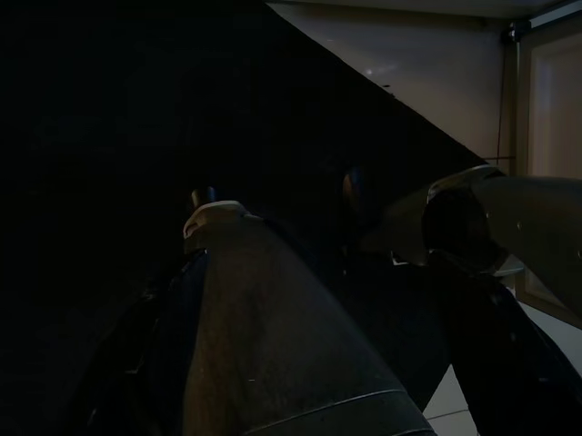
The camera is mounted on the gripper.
**How far are the spot at <431, 123> and the spot at <235, 104> from each other? I need it in mm. Leave out the unit.**
401

**Need the farther of the spot at <530, 160> and the spot at <235, 104> from the camera.**
spot at <530, 160>

**How far is the spot at <300, 407> from where the picture was taken? I need it in mm. Leave out the unit.**
100

**Is the spot at <431, 123> nearer the camera than the spot at <155, 104>, or is it the reverse?**
spot at <155, 104>

